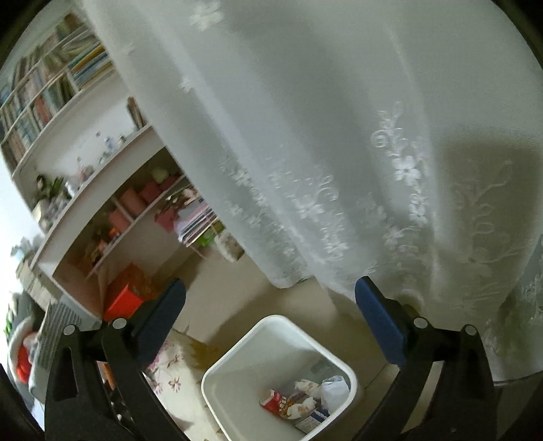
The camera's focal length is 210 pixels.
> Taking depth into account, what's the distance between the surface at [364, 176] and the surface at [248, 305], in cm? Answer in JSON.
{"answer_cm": 66.9}
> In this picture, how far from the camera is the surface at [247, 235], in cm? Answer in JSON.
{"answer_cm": 54.1}
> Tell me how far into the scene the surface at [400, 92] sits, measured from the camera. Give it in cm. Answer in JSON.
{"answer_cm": 13.6}
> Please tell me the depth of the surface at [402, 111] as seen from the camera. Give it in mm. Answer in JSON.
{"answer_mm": 152}
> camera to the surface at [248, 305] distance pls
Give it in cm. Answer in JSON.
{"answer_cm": 74.4}
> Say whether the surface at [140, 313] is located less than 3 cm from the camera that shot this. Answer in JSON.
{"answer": false}
